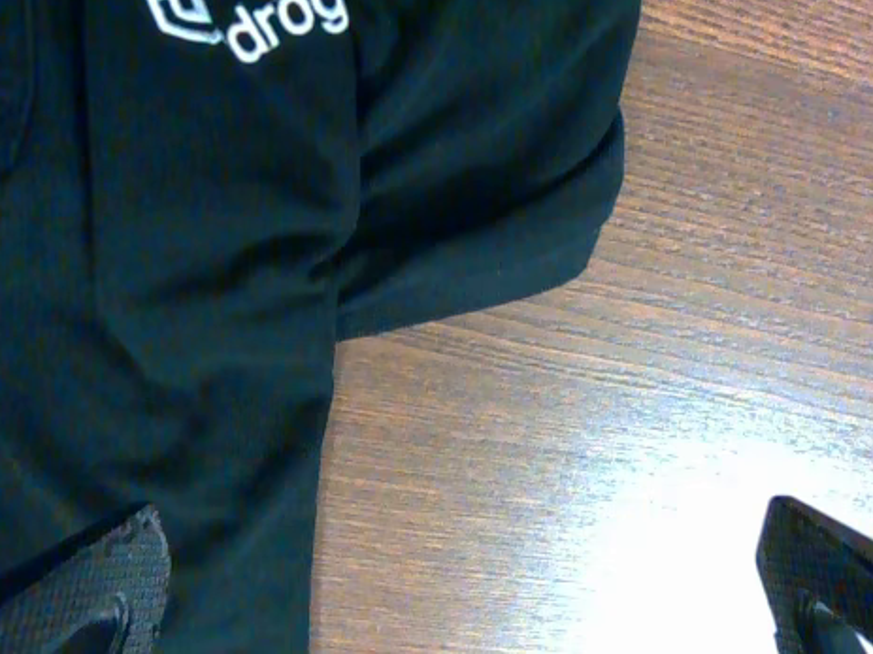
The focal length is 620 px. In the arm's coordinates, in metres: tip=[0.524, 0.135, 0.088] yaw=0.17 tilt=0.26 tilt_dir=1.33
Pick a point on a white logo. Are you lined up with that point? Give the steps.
White logo: at (247, 19)
Going straight down, the gripper lands at: (430, 361)
Offset right in the picture ≈ -0.044 m
Offset up in the picture ≈ 0.090 m
Picture right, in the arm's axes = (cos(yaw), sin(yaw)) = (cos(0.17), sin(0.17)) = (0.986, 0.169)
Picture up, in the arm's axes = (-sin(yaw), cos(yaw)) = (-0.169, 0.986)
Move = offset right × picture right + offset up × picture up = -0.044 × (0.986, 0.169) + 0.090 × (-0.169, 0.986) = (-0.059, 0.081) m
New position = tip + move = (0.524, 0.135) + (-0.059, 0.081) = (0.465, 0.216) m
Distance to move = √((-0.059)² + 0.081²) = 0.100 m
Lined up (within 0.02 m)? 0.100 ≥ 0.02, so no
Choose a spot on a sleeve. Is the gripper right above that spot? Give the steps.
Sleeve: at (485, 183)
Going straight down, the gripper lands at: (430, 361)
Offset right in the picture ≈ 0.013 m
Offset up in the picture ≈ 0.053 m
Picture right, in the arm's axes = (cos(yaw), sin(yaw)) = (cos(0.17), sin(0.17)) = (0.986, 0.169)
Picture up, in the arm's axes = (-sin(yaw), cos(yaw)) = (-0.169, 0.986)
Move = offset right × picture right + offset up × picture up = 0.013 × (0.986, 0.169) + 0.053 × (-0.169, 0.986) = (0.004, 0.054) m
New position = tip + move = (0.524, 0.135) + (0.004, 0.054) = (0.528, 0.189) m
Distance to move = √(0.004² + 0.054²) = 0.054 m
Lined up (within 0.02 m)? 0.054 ≥ 0.02, so no
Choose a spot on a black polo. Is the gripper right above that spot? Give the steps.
Black polo: at (110, 259)
Going straight down, the gripper lands at: (430, 361)
Offset right in the picture ≈ -0.081 m
Offset up in the picture ≈ 0.033 m
Picture right, in the arm's axes = (cos(yaw), sin(yaw)) = (cos(0.17), sin(0.17)) = (0.986, 0.169)
Picture up, in the arm's axes = (-sin(yaw), cos(yaw)) = (-0.169, 0.986)
Move = offset right × picture right + offset up × picture up = -0.081 × (0.986, 0.169) + 0.033 × (-0.169, 0.986) = (-0.085, 0.019) m
New position = tip + move = (0.524, 0.135) + (-0.085, 0.019) = (0.439, 0.154) m
Distance to move = √((-0.085)² + 0.019²) = 0.087 m
Lined up (within 0.02 m)? 0.087 ≥ 0.02, so no
